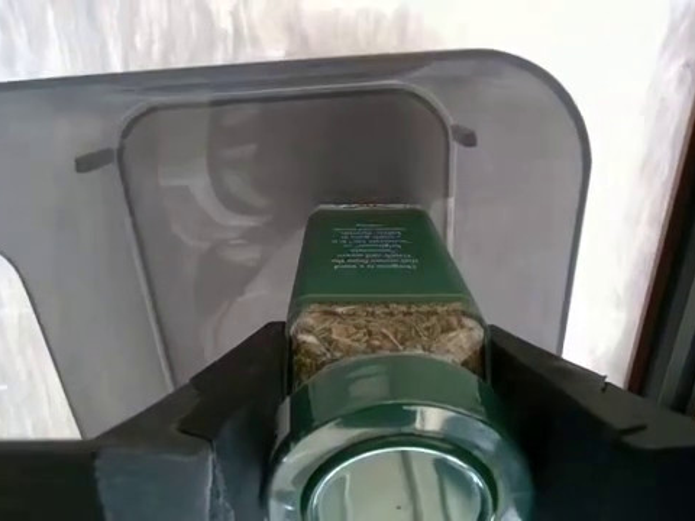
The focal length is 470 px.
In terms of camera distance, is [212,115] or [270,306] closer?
[212,115]

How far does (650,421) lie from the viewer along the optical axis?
6.3 cm

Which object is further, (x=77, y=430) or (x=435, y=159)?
(x=77, y=430)

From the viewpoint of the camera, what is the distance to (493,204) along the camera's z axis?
0.176 meters

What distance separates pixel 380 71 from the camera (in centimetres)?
15.6

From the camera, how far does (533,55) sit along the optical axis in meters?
0.157

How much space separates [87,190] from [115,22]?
0.059 meters

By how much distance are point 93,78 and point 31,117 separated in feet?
0.090

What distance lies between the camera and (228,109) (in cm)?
16.0

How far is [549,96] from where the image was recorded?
16.2 cm

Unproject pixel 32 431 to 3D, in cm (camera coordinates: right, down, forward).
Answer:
(-14.8, 8.1, 21.5)

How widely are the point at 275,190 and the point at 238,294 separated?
0.151 feet

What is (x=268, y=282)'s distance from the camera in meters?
0.185

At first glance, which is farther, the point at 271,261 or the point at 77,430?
the point at 77,430

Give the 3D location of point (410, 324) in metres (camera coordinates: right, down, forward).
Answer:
(0.012, 0.013, 0.091)

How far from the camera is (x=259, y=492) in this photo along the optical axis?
7.6 cm

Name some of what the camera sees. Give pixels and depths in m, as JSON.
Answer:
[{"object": "green-lidded jar", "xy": [384, 333], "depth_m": 0.090}]
